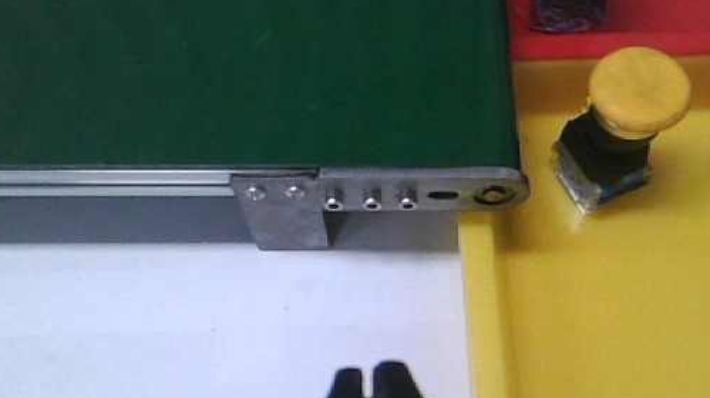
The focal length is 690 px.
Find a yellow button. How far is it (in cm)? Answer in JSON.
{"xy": [636, 85], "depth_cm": 26.5}
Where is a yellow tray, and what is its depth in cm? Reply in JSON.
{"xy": [649, 330], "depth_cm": 30.3}
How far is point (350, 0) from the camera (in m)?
0.30
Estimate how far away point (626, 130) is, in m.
0.27
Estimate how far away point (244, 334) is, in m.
0.31
